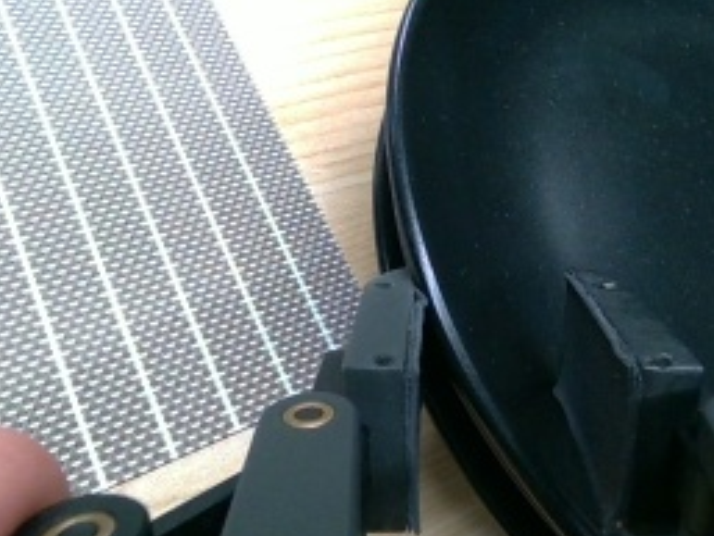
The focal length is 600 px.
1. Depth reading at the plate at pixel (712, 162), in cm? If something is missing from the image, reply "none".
roughly 17.0cm
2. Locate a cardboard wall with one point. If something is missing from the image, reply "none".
none
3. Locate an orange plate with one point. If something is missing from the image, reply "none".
none
